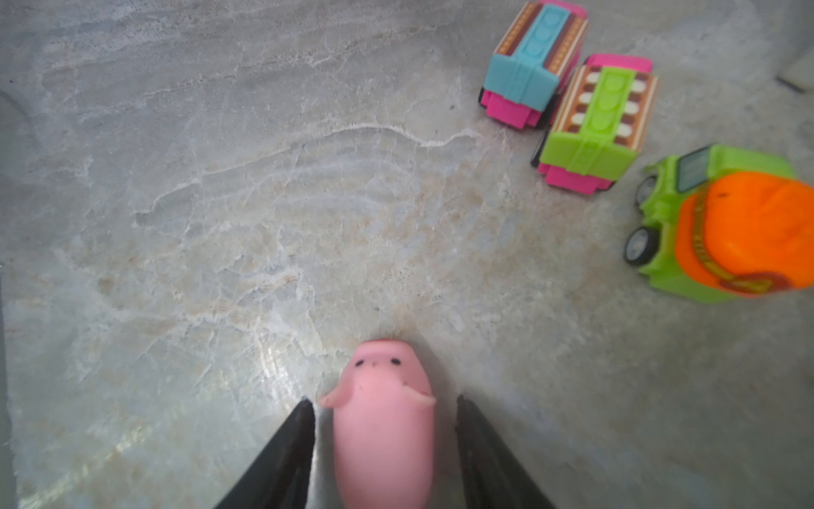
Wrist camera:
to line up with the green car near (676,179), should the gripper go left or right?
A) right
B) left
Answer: A)
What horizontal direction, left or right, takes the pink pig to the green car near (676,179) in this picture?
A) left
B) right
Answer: B)
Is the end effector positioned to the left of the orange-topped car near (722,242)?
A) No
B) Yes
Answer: B)
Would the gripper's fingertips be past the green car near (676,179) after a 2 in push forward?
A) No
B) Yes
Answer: B)
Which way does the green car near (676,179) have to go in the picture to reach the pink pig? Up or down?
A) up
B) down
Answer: B)
